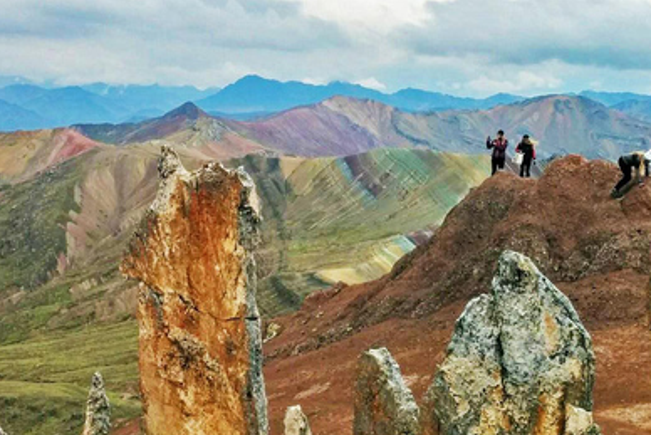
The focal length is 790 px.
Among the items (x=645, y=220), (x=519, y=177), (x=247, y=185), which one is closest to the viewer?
(x=247, y=185)

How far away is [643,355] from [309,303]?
33230mm

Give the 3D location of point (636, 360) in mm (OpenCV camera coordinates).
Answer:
(11847, 5415, 30383)

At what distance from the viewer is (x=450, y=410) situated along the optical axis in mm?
12657

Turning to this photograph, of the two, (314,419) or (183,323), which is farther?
(314,419)

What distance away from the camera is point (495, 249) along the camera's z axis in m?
41.7

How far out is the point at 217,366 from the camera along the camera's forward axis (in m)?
16.4

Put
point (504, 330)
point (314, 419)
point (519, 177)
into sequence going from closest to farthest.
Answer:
point (504, 330) < point (314, 419) < point (519, 177)

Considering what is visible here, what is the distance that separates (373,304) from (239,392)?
32.3 m

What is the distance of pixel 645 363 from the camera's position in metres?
30.0

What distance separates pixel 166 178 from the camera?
17175 mm

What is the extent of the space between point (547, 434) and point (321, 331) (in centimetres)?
3833

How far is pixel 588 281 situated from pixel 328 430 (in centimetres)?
1483

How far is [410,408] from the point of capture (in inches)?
575

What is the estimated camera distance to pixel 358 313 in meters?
48.9

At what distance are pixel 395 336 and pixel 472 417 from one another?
1114 inches

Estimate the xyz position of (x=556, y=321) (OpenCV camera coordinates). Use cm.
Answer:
(372, 167, 1286)

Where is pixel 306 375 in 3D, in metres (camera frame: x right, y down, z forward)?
(-0.98, 8.03, 40.79)

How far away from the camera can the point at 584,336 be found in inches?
508

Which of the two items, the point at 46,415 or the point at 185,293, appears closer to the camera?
the point at 185,293

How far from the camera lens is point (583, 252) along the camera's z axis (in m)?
39.5

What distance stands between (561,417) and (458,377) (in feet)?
5.37

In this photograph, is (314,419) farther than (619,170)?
No
